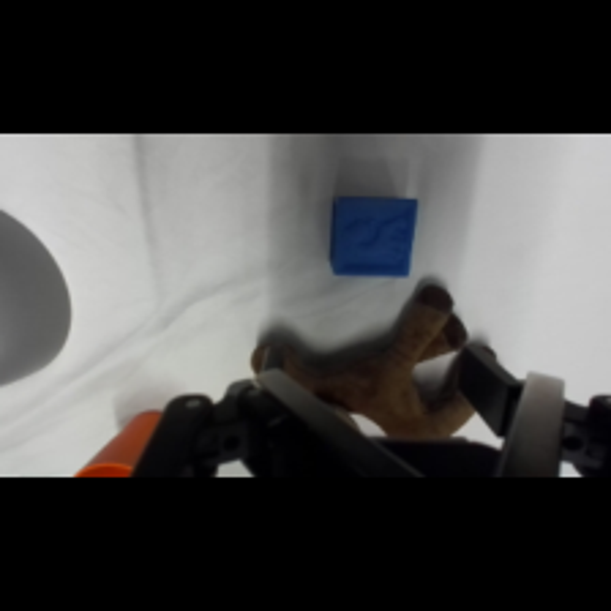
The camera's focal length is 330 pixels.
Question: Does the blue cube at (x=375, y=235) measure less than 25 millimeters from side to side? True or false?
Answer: False.

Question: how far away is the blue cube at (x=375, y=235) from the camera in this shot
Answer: Estimated at 24.1 centimeters.

